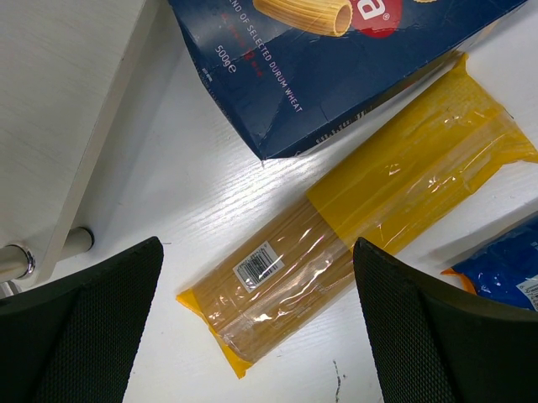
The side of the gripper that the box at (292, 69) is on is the right.
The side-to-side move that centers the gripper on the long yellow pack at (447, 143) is 12.5cm to the right.
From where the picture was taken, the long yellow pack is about 22.0cm away.
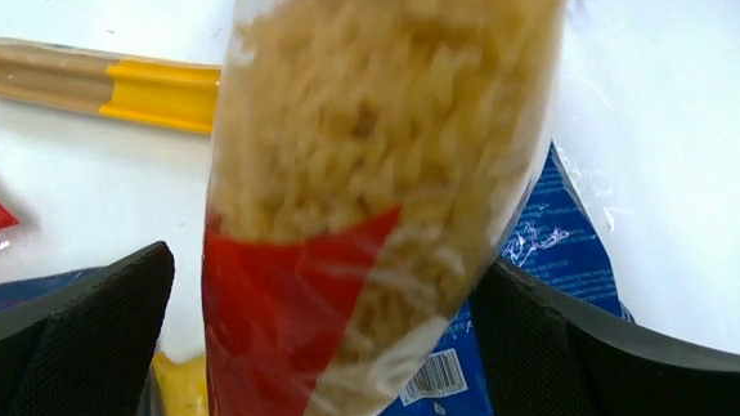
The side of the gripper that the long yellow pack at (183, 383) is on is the left.
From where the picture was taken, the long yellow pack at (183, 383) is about 29.6cm away.
